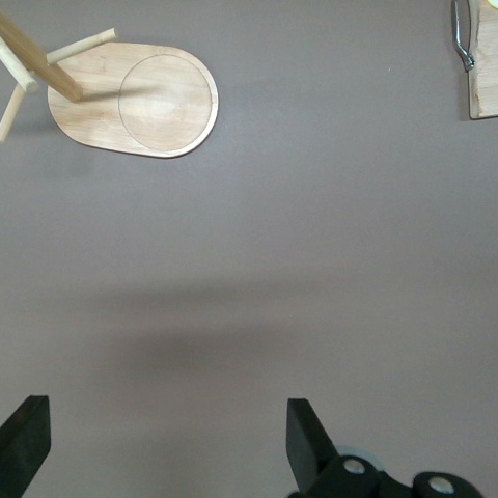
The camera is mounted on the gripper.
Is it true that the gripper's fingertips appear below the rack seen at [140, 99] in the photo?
Yes.

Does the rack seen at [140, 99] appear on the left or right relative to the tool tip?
The rack seen at [140, 99]? left.

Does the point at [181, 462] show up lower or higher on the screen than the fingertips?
The point at [181, 462] is lower in the frame.

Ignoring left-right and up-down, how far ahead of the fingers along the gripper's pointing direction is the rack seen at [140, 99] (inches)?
14.5 in forward.

